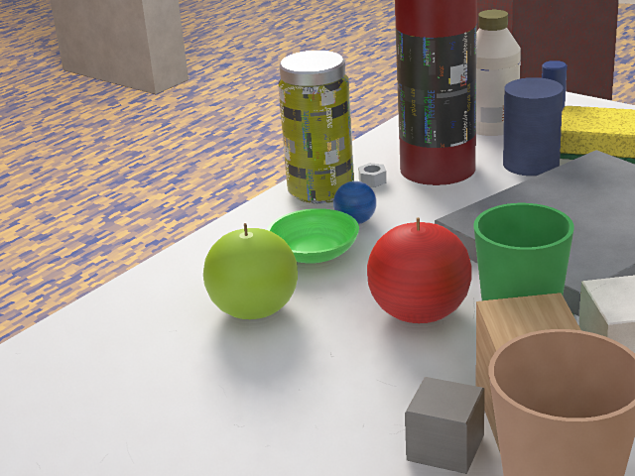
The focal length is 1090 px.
Is the bowl @ (317, 233) more distant from the camera than 200 cm? Answer yes or no.
Answer: No.
Is the ball @ (355, 200) more distant from the camera than 50 cm? Answer yes or no.
Answer: Yes.
Is the bottle @ (494, 69) more distant from the camera than 200 cm? Answer yes or no.
Answer: No.
Is the nut @ (372, 175) more distant from the camera than 230 cm? Answer yes or no.
Answer: No.
